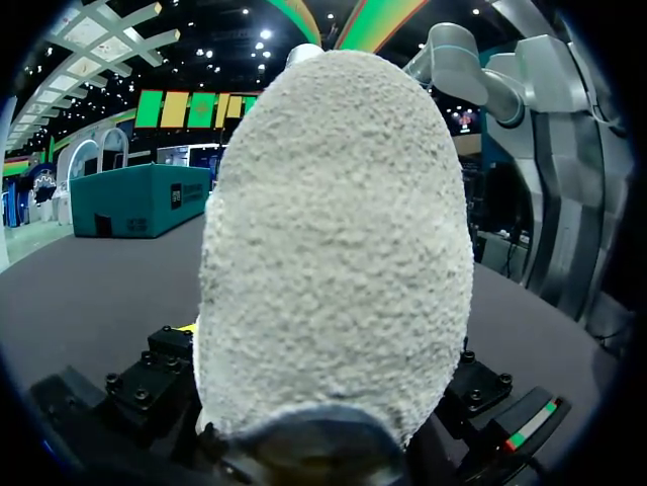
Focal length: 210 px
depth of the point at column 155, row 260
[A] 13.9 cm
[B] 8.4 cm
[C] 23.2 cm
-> C
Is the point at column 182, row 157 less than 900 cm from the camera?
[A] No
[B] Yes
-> B
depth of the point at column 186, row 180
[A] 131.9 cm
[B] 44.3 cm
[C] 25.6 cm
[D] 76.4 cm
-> B
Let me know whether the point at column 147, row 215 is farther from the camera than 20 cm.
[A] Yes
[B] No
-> A
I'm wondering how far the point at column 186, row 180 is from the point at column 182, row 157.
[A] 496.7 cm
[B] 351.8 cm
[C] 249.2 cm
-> A
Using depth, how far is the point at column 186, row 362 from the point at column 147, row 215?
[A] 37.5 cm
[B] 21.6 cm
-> A
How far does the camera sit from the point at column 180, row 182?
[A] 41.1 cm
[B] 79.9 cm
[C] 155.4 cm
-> A
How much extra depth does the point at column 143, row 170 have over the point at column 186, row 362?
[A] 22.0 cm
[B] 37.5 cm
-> A
